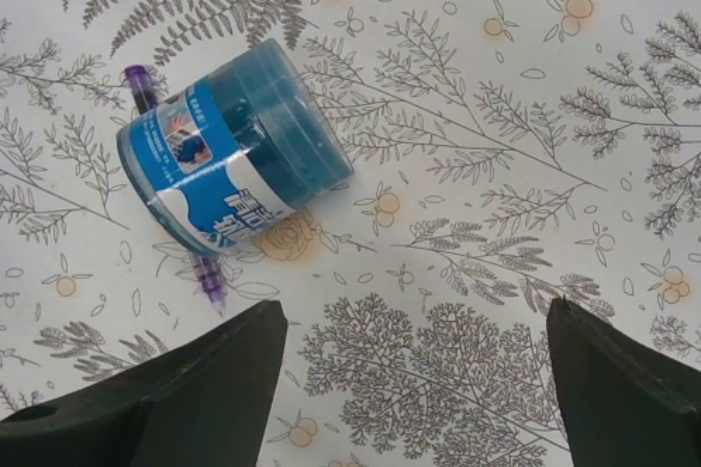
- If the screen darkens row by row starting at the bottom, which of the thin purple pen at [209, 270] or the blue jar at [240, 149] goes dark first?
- the thin purple pen
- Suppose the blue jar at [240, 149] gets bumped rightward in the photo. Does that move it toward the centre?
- yes
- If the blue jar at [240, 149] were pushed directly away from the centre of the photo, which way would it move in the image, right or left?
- left
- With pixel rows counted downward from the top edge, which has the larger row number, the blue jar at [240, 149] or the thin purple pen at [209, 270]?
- the thin purple pen
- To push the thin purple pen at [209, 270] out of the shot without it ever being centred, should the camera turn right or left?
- right
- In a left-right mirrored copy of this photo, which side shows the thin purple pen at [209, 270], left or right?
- right
